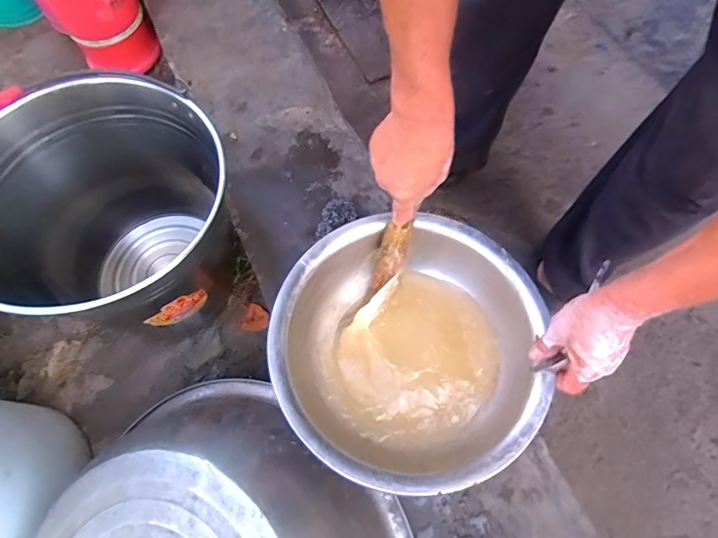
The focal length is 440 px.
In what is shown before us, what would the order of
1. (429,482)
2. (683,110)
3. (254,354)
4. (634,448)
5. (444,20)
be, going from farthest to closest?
(634,448), (254,354), (683,110), (429,482), (444,20)

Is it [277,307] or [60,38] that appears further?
[60,38]

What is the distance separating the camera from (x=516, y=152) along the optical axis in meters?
1.064

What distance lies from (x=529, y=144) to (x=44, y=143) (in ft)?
3.209

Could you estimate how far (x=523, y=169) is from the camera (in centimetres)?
105.2

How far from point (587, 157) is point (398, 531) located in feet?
3.087

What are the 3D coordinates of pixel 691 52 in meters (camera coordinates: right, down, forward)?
(0.748, -0.489, 1.010)

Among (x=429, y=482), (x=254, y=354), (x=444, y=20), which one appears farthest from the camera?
(x=254, y=354)

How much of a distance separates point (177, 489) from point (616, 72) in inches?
51.45

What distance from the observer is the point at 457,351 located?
1.886 feet

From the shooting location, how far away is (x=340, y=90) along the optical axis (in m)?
1.163

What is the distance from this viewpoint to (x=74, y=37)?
0.881 metres

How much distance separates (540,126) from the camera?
3.549ft

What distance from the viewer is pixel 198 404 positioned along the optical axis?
588mm

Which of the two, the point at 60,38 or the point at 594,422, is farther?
the point at 60,38

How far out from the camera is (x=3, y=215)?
586mm

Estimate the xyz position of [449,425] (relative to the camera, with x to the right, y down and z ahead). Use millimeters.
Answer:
(111, 194, 545)

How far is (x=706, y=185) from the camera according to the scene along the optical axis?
0.516 m

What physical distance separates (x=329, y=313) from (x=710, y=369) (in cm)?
77.7

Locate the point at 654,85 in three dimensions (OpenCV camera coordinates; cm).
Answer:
(73.4, -45.6, 111.1)

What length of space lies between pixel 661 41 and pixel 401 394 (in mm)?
1087

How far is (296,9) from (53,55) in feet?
2.144
